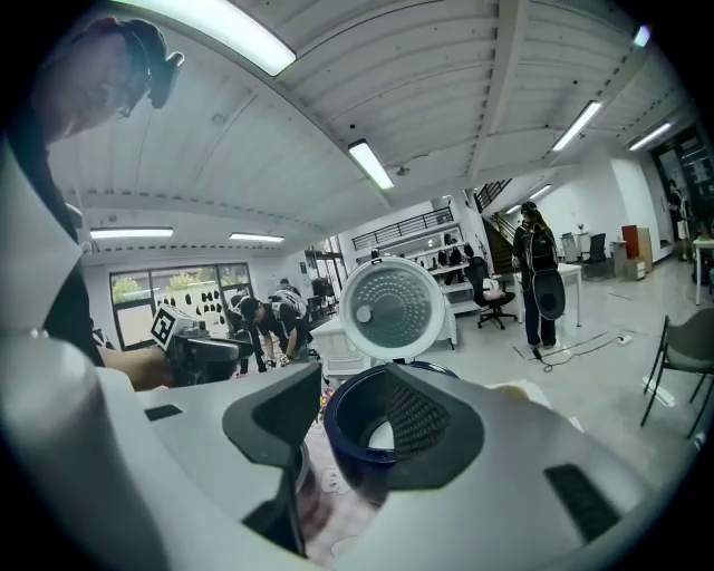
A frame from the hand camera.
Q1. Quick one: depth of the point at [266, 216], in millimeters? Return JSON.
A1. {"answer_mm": 2986}

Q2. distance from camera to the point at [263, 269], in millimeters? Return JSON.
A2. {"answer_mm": 4475}

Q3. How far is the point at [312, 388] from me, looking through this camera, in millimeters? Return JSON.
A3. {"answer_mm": 89}

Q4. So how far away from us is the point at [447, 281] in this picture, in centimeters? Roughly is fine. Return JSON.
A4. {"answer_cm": 337}

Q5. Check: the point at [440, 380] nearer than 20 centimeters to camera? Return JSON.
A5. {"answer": true}

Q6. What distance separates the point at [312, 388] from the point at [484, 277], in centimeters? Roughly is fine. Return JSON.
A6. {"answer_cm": 313}

